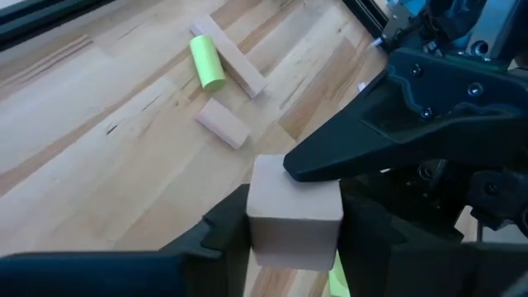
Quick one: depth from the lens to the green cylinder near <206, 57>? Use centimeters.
Maybe 30.8 cm.
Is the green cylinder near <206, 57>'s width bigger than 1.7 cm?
Yes.
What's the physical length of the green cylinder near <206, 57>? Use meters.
It's 0.065 m long.
